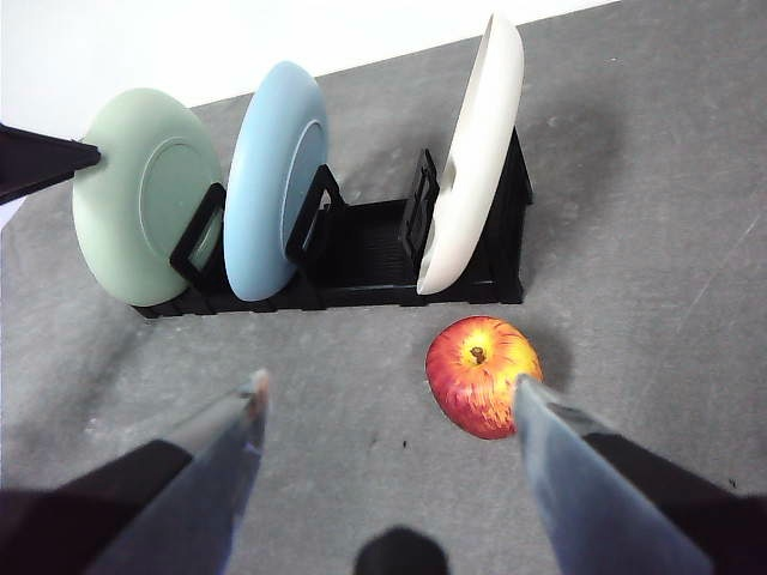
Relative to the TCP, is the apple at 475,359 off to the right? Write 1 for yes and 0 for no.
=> 1
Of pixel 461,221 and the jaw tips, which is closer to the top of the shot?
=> Pixel 461,221 is closer to the top edge than the jaw tips.
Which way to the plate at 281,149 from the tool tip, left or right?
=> Compared with the jaws, the plate at 281,149 is off to the left.
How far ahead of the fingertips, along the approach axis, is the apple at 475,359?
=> Counting only the direction the gripper points, the apple at 475,359 is ahead of the jaw tips by 17.5 cm.
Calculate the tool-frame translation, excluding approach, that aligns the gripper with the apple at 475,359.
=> In the gripper frame, pointing the fingers straight at the apple at 475,359 calls for a shift of 5.1 cm to the right and 8.9 cm down.
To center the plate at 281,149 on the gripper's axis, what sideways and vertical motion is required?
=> To center the plate at 281,149 on the tool axis, the gripper moves 7.6 cm to the left and 2.6 cm up.
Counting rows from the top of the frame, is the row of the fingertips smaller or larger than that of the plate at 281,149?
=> The row number is larger for the fingertips.
